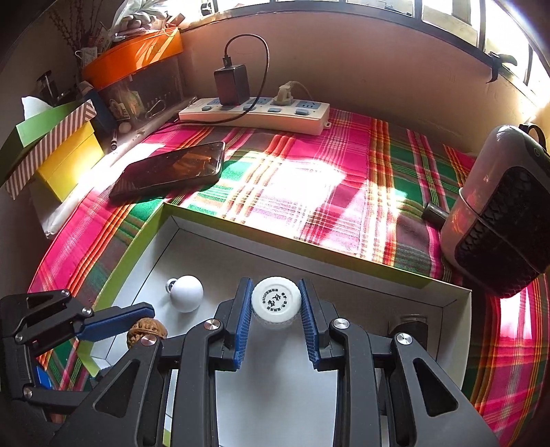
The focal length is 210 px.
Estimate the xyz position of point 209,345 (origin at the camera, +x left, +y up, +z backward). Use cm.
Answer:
(2.4, -4.4, -7.0)

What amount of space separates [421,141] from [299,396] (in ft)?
1.225

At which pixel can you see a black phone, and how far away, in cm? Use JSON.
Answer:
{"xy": [172, 168], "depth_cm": 22.6}

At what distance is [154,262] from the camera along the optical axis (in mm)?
160

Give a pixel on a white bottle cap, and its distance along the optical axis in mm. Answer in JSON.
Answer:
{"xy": [276, 300], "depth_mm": 108}

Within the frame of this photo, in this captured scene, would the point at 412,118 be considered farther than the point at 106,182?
Yes

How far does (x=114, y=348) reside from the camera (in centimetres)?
11.6

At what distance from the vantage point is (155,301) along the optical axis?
14.1 cm

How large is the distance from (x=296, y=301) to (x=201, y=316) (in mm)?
72

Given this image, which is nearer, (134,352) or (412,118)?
(134,352)

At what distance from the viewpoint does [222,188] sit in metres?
0.209

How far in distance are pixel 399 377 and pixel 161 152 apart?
1.160 feet

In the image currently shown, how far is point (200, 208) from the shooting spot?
0.643ft

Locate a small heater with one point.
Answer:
(497, 214)

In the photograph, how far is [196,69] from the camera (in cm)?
39.4

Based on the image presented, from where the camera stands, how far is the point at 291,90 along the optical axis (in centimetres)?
28.5

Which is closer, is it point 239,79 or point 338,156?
point 338,156

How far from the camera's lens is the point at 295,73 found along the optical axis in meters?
0.336

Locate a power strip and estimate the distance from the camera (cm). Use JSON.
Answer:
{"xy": [254, 115], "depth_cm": 27.2}

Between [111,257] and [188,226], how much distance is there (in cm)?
10.1

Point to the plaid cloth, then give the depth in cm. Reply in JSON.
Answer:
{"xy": [309, 179], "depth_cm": 20.9}

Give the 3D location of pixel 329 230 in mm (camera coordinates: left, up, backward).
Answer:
(-46, 0, -169)
